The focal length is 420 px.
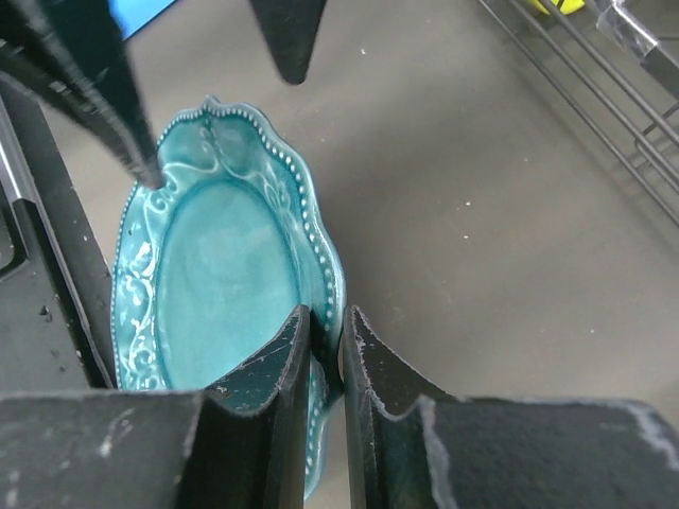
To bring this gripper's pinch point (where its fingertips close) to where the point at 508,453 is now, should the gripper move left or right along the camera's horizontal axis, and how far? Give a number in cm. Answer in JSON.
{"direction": "right", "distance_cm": 1.7}

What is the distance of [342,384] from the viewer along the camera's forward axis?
0.135 metres

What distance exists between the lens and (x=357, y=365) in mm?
93

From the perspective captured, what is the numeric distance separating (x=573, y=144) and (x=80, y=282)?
1.113ft

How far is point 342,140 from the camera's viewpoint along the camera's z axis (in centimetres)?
27.6

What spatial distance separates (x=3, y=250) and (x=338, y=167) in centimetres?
23.7

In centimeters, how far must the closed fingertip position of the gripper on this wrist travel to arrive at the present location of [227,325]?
7.3

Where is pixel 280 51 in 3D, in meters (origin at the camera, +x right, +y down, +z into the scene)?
(-0.029, -0.102, 0.204)

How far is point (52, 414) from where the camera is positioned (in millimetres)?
33

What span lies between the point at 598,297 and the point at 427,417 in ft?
0.799

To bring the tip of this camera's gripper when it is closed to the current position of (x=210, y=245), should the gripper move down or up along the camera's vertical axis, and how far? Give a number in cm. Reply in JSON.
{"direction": "up", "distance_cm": 2.7}

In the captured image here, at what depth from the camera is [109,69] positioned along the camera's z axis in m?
0.111

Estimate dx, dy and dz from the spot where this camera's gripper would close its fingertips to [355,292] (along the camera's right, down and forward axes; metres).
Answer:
(0.014, 0.001, 0.106)

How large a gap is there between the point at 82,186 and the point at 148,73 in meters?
0.096

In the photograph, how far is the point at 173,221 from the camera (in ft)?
0.759

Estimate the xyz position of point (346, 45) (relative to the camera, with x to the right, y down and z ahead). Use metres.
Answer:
(0.005, -0.150, 0.290)

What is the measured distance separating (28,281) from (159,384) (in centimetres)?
14.2

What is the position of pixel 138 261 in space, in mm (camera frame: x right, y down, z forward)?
(-119, 2, 246)

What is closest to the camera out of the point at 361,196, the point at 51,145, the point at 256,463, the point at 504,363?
the point at 256,463

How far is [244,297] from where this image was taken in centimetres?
19.6

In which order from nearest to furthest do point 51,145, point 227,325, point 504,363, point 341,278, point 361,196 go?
1. point 341,278
2. point 227,325
3. point 504,363
4. point 361,196
5. point 51,145

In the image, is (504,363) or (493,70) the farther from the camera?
(493,70)

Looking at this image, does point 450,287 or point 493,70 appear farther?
point 493,70

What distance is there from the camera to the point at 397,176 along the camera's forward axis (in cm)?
26.6

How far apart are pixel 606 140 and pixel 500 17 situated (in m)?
0.109

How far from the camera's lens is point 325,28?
296 millimetres
